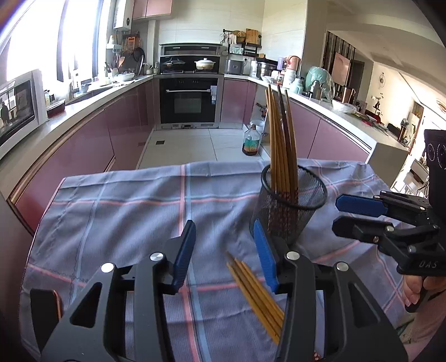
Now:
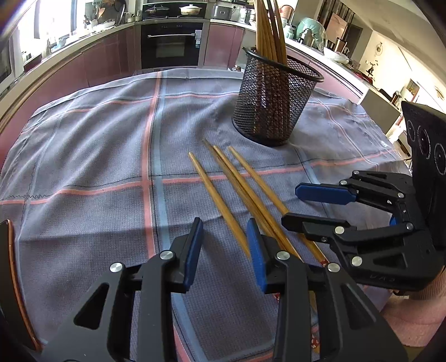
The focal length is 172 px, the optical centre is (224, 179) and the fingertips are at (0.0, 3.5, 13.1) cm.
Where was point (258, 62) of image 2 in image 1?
[271, 198]
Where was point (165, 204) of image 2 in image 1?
[200, 305]
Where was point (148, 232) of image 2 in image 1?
[189, 323]
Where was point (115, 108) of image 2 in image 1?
[147, 209]
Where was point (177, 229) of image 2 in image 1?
[209, 321]
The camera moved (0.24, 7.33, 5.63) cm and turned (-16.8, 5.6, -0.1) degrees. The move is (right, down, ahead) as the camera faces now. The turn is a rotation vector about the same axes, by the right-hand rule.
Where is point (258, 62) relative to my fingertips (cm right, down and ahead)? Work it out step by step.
Match in image 1: (271, 198)
Lens distortion: too large to triangulate
Depth by eye ≈ 13.1 cm
Right of the camera ≈ 3.2 cm
Down from the camera ≈ -11.0 cm
Offset = (right, down, depth) - fingertips = (3.2, -11.0, 13.1) - (0.0, 3.5, 13.1) = (3.2, -14.5, 0.0) cm
Is that point where the fingertips would close? no
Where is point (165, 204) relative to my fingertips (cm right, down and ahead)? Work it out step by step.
Match in image 1: (200, 305)
Lens distortion: too large to triangulate
Depth by eye ≈ 13.1 cm
Right of the camera ≈ -4.7 cm
Down from the camera ≈ 2.0 cm
Offset = (right, down, depth) - fingertips = (-4.7, 2.0, 13.1) - (0.0, 3.5, 13.1) = (-4.7, -1.5, 0.0) cm
Is that point where the fingertips would close? maybe
